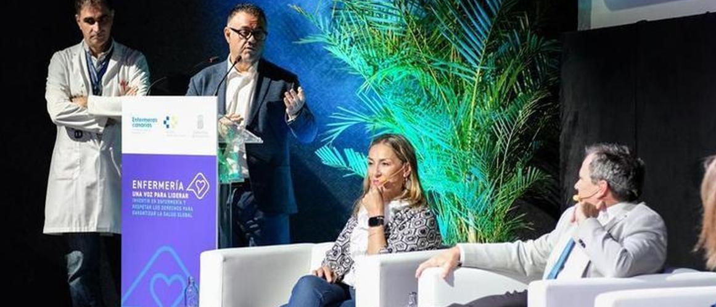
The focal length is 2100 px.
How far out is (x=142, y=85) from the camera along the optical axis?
38.1 feet

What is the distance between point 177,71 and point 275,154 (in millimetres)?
1252

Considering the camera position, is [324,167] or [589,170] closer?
[589,170]

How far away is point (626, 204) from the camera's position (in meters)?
7.90

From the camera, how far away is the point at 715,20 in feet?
34.3

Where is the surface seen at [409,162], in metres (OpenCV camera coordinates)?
(0.23, 0.04, 9.47)

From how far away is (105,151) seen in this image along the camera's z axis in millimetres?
11467

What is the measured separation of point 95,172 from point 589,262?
4.16 metres

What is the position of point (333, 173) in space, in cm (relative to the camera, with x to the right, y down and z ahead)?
(-16, 13, 1379)

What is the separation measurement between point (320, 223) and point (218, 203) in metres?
3.95

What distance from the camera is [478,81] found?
42.2ft

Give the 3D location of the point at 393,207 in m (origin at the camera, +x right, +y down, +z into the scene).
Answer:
(0.16, 0.24, 9.45)

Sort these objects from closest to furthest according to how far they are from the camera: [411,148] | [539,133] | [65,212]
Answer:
[411,148] → [65,212] → [539,133]

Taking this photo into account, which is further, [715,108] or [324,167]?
[324,167]

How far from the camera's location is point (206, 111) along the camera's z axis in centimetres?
981

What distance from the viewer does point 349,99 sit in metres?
13.7

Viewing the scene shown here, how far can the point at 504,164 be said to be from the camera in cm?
1307

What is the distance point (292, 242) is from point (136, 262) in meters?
3.28

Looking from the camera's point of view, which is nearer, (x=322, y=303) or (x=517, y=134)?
(x=322, y=303)

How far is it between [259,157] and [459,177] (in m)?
1.62

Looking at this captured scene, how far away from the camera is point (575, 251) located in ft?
26.5

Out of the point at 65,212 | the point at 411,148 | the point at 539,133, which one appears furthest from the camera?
the point at 539,133

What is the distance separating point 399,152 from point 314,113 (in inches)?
168
